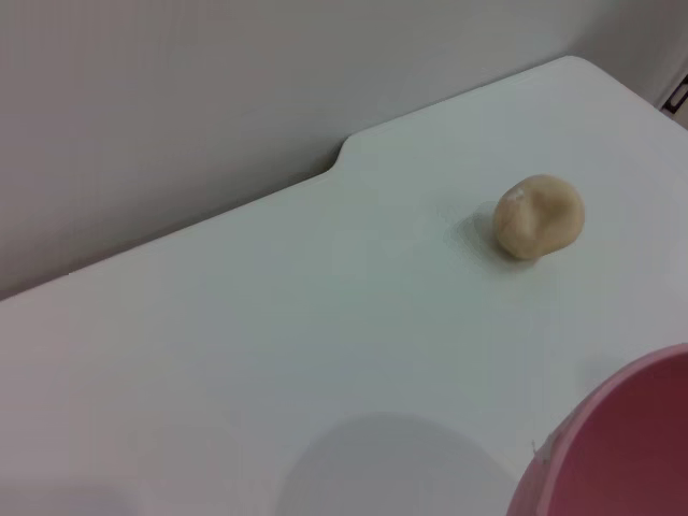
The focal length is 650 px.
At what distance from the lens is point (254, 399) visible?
1.081 feet

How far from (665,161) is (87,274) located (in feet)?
1.762

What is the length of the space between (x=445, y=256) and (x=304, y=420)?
6.65 inches

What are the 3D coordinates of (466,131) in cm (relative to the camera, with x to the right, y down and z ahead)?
(11.0, -11.0, 56.2)

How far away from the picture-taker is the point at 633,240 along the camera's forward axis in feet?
1.723

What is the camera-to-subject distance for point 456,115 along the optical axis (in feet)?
1.885

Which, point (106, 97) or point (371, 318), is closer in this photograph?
point (106, 97)

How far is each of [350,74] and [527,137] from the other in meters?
0.208

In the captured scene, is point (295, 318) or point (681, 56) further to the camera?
point (681, 56)

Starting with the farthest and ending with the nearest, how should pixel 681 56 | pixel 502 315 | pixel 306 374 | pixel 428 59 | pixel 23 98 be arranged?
pixel 681 56
pixel 428 59
pixel 502 315
pixel 306 374
pixel 23 98

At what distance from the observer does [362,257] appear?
422 millimetres

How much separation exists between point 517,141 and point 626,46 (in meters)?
0.422

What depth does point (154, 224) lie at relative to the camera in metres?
0.411

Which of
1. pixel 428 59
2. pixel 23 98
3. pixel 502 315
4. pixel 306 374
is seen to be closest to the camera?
pixel 23 98

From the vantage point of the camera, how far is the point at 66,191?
34.1 centimetres

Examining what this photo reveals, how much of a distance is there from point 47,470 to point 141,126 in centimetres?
17.4

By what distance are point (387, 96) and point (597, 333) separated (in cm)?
23.3

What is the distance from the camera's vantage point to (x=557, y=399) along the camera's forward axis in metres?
0.389

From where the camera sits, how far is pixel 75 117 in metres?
0.313

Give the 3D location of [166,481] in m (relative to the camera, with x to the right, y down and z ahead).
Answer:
(-0.075, 0.097, 0.290)

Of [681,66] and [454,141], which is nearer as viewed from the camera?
[454,141]

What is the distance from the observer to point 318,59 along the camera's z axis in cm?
41.6

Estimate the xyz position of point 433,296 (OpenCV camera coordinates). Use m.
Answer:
(0.062, 0.023, 0.417)
